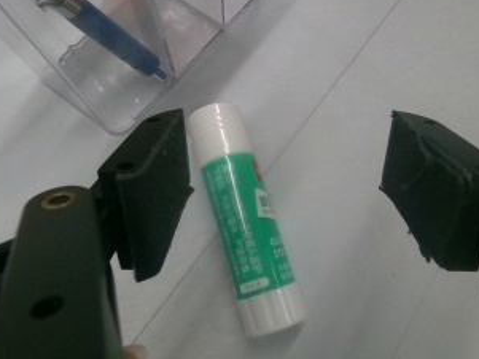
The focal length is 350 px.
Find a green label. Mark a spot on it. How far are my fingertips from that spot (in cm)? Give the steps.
Where the fingertips would meet: at (279, 153), depth ≈ 10.8 cm
Green label: at (237, 193), depth ≈ 14.0 cm
Ahead = object depth − fingertip depth = 14.0 − 10.8 = 3.2 cm
Right of the fingertips ≈ -1.5 cm
Down from the fingertips ≈ 1.5 cm
Distance = √(ahead² + right² + down²) = √(3.2² + (-1.5)² + 1.5²) = 3.8 cm
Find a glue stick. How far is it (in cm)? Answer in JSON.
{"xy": [269, 302], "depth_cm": 12.8}
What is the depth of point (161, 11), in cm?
19.6
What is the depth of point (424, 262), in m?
0.16
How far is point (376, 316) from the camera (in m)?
0.15
